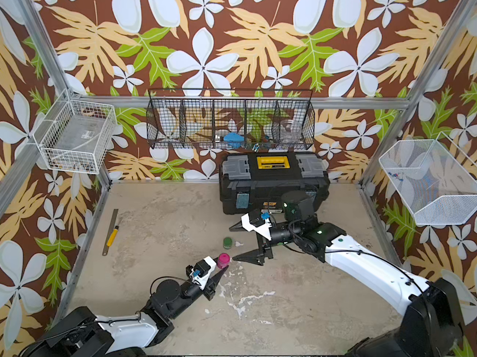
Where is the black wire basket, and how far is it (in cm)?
(215, 119), 99.1 cm
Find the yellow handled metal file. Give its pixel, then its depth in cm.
(114, 230), 105.6 cm
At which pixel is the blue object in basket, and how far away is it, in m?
(235, 140), 0.959 m
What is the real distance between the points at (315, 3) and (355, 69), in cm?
25.5
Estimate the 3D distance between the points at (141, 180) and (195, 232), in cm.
41.6
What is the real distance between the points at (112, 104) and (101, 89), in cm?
6.4
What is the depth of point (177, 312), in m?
0.687
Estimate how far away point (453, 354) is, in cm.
79.6
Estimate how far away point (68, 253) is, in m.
0.975
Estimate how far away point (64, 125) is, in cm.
88.8
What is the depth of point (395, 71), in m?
0.890
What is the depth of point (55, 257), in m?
0.897
